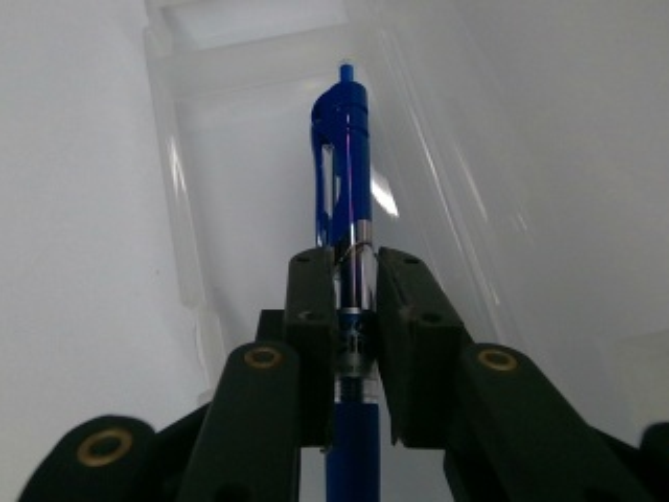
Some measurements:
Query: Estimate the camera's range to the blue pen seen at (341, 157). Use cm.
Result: 10.8 centimetres.
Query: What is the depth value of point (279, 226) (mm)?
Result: 137 millimetres.
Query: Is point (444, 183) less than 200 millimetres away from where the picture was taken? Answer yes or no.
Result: Yes.
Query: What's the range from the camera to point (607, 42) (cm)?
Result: 16.7 centimetres.
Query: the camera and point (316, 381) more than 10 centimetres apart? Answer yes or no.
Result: No.
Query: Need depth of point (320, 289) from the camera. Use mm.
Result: 82 millimetres.
